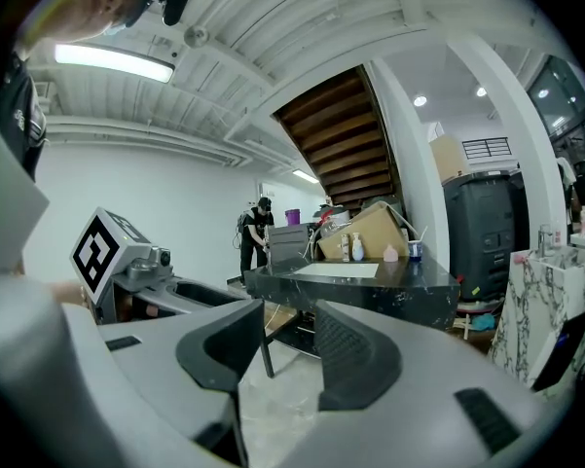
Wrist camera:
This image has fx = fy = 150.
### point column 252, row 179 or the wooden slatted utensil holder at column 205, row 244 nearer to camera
not in view

